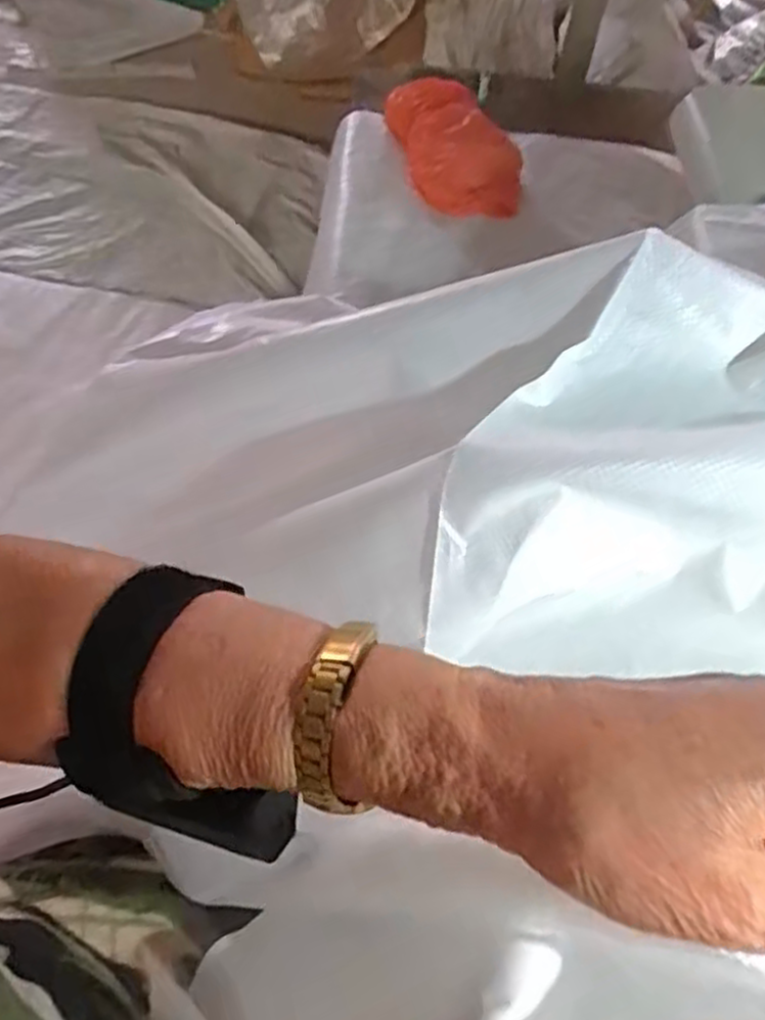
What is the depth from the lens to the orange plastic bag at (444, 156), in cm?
98.2
